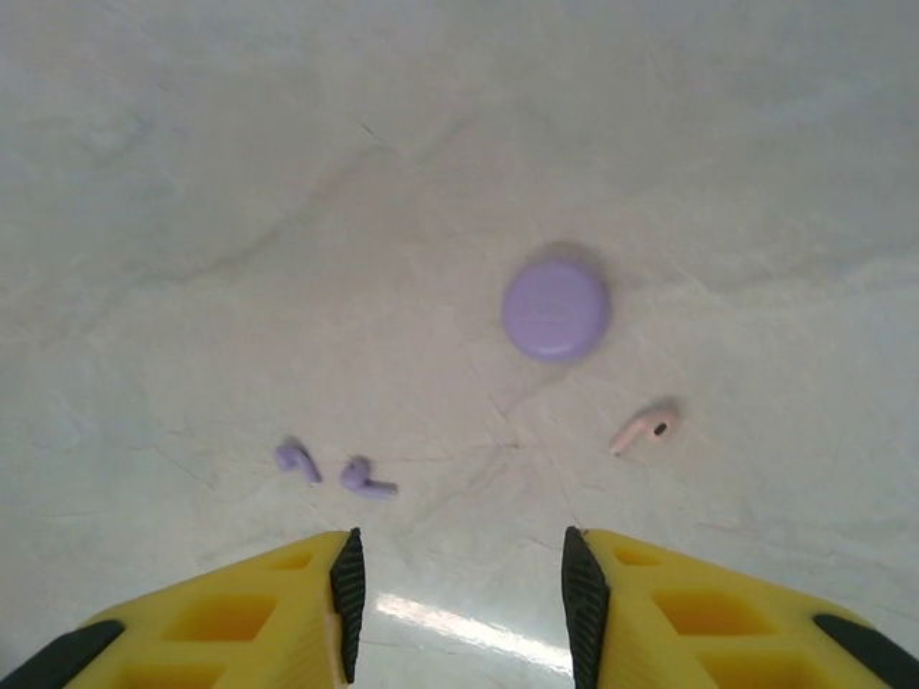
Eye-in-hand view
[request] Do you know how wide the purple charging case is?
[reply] Approximately 5.0 cm.
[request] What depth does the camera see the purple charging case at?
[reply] Approximately 25.7 cm.
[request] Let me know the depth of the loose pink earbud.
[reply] Approximately 25.8 cm.
